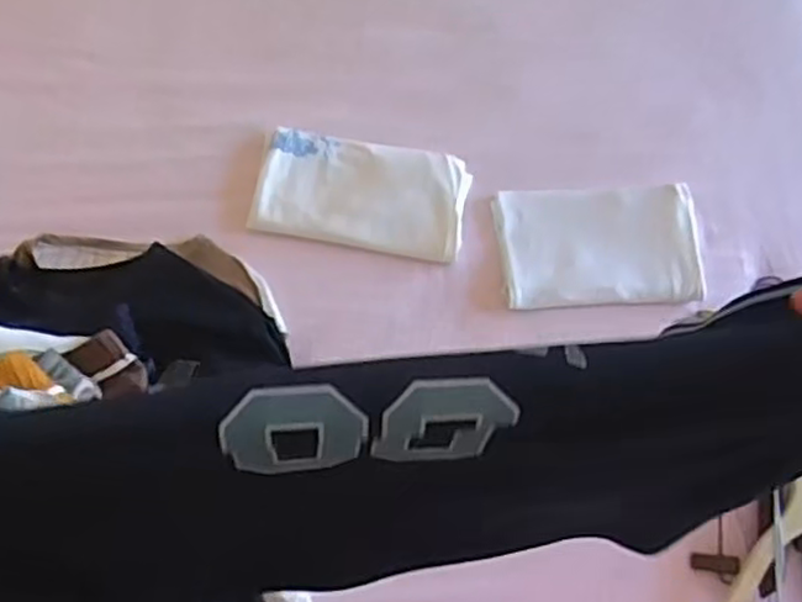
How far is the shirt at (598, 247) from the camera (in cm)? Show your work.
Endpoints: (500, 251), (700, 242)
Physical size ≈ 23.9 cm
Apparent size = √((700 - 500)² + (251 - 242)²) = 200 px
Focal length ≈ 830 px
Depth = focal length · physical size / apparent size = 830 · 23.9 / 200 = 99.2 cm
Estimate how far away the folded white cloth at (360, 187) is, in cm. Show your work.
Endpoints: (258, 174), (464, 211)
Physical size ≈ 25.3 cm
Apparent size = √((464 - 258)² + (211 - 174)²) = 209 px
Depth = focal length · physical size / apparent size = 830 · 25.3 / 209 = 100.5 cm
